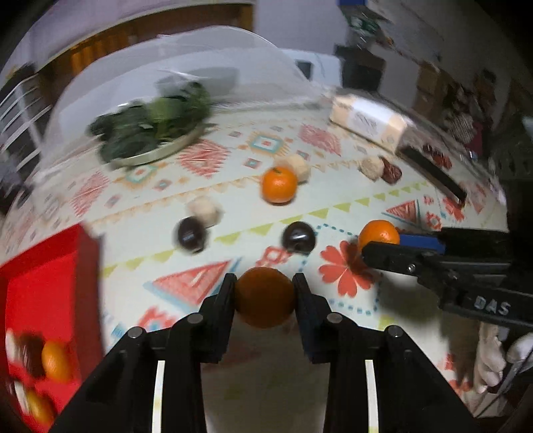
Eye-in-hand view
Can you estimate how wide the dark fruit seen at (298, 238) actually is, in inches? Something like 1.1 in.
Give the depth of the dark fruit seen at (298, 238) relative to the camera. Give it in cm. Maybe 15.7 cm.
